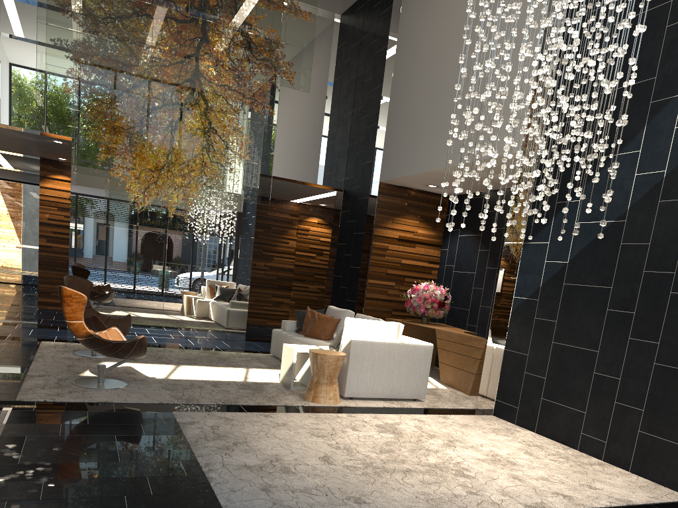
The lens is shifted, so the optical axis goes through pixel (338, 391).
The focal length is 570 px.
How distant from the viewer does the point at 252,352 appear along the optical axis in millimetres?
8810

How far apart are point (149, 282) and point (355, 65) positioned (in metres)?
5.04

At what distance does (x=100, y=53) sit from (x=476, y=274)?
5930mm

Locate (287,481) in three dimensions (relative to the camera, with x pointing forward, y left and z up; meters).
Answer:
(3.56, 0.32, -0.57)

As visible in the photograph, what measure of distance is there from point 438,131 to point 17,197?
13388 millimetres

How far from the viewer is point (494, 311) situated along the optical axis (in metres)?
6.30

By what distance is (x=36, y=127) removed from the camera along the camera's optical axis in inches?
318

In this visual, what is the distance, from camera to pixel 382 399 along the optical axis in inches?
251

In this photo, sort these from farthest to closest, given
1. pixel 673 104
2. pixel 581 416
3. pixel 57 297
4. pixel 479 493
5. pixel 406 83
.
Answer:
pixel 57 297 → pixel 406 83 → pixel 581 416 → pixel 673 104 → pixel 479 493

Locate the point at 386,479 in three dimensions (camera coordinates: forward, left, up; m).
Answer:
(3.81, -0.32, -0.59)

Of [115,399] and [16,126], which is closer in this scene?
[115,399]

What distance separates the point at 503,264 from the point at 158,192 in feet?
16.1

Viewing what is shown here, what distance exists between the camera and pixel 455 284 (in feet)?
30.0

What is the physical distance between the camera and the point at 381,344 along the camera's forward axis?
6.15 m

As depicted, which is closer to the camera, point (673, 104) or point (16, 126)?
point (673, 104)

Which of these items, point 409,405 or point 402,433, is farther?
point 409,405

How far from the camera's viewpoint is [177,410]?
4945 mm

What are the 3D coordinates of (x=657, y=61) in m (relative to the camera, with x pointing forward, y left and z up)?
(4.57, -2.55, 2.65)

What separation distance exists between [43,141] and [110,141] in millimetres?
2063

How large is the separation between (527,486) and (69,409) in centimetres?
358

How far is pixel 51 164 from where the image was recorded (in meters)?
10.7

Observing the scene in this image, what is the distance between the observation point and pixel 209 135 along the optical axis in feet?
26.7

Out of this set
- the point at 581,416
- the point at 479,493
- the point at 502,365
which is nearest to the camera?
the point at 479,493
